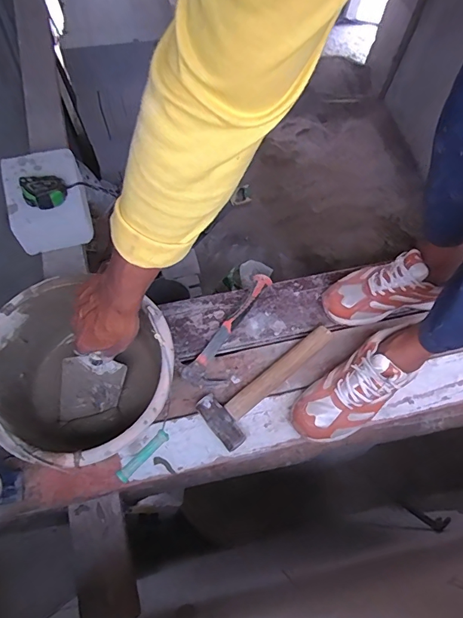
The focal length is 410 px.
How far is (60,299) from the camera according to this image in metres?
0.69

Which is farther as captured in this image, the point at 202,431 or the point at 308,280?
the point at 308,280

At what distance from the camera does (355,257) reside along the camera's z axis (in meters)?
2.22

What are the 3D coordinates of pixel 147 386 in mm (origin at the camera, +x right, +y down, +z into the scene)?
(-143, 133, 699)

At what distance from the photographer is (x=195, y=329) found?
0.82 meters

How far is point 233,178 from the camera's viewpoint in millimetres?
365

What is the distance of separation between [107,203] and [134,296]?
1.74 m

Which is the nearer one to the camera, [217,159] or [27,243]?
[217,159]

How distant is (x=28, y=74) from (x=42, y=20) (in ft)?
1.34

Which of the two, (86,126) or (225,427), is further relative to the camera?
(86,126)

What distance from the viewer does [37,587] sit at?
994 millimetres

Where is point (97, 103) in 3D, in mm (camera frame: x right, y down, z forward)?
(-634, -971, 1970)

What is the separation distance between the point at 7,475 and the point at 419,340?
2.289ft

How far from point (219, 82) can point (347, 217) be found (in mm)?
2225

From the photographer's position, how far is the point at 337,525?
1672 mm

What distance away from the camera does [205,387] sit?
0.76 m

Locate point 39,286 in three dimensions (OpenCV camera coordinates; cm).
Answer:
(-29.8, -3.5, 63.9)

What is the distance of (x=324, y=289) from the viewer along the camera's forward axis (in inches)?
34.69

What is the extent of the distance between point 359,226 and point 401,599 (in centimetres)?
199.2

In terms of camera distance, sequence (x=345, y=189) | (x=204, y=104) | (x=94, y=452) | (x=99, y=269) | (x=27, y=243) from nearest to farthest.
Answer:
1. (x=204, y=104)
2. (x=94, y=452)
3. (x=27, y=243)
4. (x=99, y=269)
5. (x=345, y=189)

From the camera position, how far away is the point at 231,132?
312 mm

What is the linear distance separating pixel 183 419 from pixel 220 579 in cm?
91.6

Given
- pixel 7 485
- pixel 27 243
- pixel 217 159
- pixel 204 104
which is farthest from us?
pixel 27 243
